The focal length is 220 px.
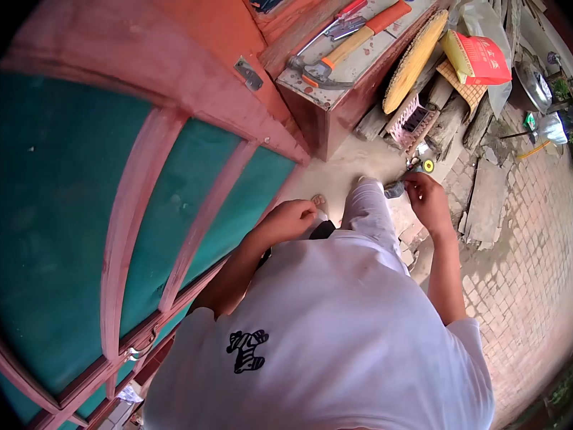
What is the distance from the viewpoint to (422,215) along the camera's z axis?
1.110ft

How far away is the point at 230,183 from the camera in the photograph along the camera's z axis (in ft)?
1.281

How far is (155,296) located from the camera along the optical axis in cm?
43.8

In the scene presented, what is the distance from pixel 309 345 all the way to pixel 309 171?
1.213m

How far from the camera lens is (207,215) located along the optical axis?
40.3 centimetres

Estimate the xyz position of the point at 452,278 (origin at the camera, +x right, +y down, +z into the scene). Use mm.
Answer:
(298, 111, 299)

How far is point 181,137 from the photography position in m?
1.308

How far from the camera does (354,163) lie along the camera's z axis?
1.294 m

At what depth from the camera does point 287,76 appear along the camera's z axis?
12.88 inches

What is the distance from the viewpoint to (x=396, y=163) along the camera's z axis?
50.50 inches

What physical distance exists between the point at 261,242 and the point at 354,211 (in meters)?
0.399

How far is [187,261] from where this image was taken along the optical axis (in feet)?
1.428

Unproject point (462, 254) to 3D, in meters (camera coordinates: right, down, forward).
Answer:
(1.757, 0.380, 1.647)

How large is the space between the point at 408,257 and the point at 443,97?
1200 millimetres

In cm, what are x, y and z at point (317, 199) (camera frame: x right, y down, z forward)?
(19.2, -9.7, 133.9)

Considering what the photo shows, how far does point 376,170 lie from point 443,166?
548 mm

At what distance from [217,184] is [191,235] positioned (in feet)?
0.391

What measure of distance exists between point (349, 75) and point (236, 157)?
24.2 centimetres
